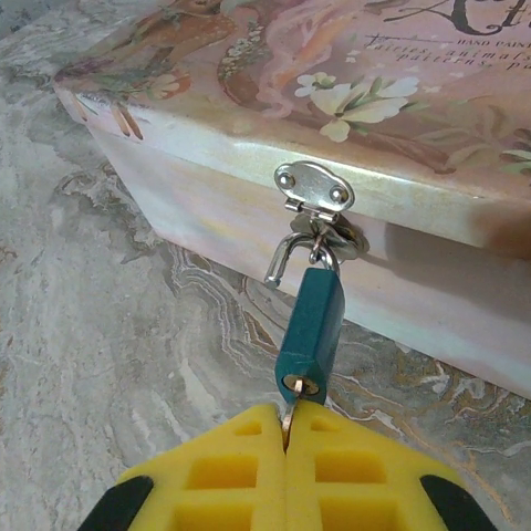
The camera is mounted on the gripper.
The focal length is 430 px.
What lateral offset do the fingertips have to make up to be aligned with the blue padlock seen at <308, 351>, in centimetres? 0.4 cm to the right.
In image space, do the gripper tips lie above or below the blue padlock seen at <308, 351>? Below.
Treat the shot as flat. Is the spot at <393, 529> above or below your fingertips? Below.
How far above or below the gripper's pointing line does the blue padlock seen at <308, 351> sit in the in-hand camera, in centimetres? 2.0 cm up.
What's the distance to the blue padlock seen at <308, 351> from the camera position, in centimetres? ~8.6 cm.
